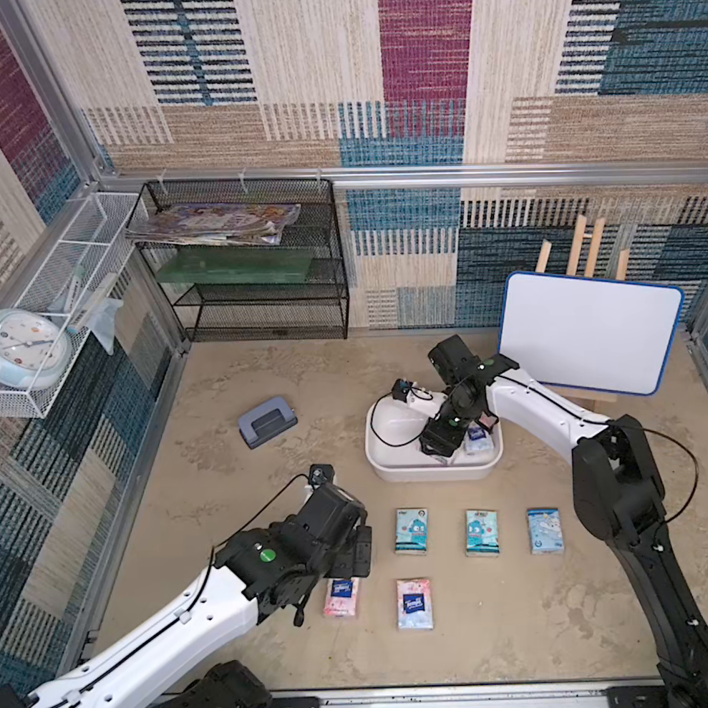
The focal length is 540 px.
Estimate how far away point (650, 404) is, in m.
1.093
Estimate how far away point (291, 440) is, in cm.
105.3
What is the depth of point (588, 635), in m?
0.827
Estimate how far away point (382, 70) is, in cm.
83.2
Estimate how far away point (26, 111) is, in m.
0.799
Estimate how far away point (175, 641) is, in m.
0.474
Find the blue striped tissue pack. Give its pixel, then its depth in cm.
(545, 531), 90.4 cm
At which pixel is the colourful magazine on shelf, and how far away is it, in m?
(235, 223), 0.872 m
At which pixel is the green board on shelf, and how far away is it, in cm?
(181, 264), 103.1 cm
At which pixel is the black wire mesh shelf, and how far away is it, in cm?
(250, 259), 108.5 cm
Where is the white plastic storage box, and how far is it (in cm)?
(396, 452), 101.6 cm
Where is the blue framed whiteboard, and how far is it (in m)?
(613, 333), 0.949 m
